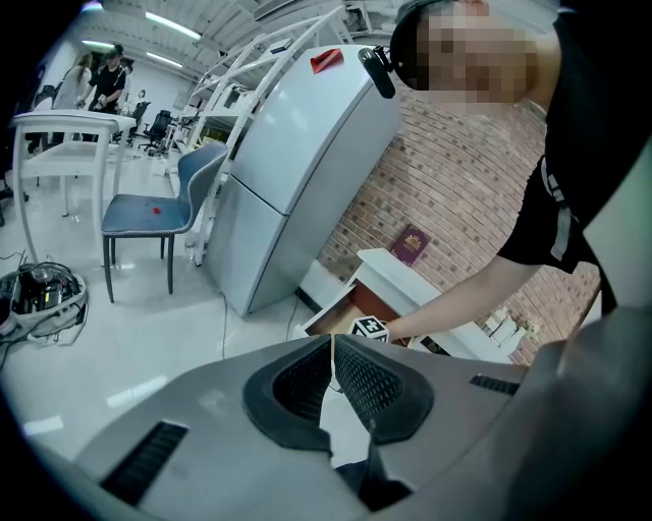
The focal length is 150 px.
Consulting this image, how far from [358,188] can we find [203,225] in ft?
3.265

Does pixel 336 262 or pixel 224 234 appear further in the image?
pixel 336 262

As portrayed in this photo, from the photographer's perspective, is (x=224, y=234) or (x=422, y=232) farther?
(x=422, y=232)

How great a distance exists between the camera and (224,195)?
720mm

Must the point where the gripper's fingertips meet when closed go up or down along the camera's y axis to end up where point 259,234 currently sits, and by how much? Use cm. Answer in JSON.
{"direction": "up", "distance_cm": 15.7}

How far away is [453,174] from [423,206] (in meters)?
0.292

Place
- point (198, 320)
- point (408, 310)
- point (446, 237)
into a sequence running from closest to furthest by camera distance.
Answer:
point (408, 310)
point (198, 320)
point (446, 237)

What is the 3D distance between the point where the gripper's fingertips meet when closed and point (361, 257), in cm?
35.3

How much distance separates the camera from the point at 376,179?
0.940 metres

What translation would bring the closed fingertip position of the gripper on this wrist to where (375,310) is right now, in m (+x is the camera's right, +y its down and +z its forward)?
(0.166, 0.145, 0.443)

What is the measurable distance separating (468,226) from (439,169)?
1.283ft

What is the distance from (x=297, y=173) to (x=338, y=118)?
242 millimetres

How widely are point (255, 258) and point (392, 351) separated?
691 millimetres

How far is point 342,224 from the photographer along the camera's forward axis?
42.51 inches

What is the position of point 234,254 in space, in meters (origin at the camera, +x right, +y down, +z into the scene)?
(-0.486, -0.019, 0.721)

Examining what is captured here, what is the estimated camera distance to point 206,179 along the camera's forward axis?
474mm

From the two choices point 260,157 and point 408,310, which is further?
point 260,157

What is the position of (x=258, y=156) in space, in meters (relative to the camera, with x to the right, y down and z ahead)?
(-0.317, -0.459, 0.579)

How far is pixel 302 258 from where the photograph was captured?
96.0 cm

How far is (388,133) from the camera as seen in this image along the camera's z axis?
71.9 centimetres

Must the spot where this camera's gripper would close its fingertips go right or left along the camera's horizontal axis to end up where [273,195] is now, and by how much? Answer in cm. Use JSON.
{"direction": "left", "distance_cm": 22.7}

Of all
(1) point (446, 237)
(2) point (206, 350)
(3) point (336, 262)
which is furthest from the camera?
(3) point (336, 262)

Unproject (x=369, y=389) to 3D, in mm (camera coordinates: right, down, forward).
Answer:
(20, 66, 63)

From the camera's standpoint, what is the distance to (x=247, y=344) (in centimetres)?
70.8

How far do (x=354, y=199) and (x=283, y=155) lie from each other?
24.04 inches

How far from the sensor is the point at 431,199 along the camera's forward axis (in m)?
0.808

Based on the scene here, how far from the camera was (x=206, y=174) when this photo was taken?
1.504 ft
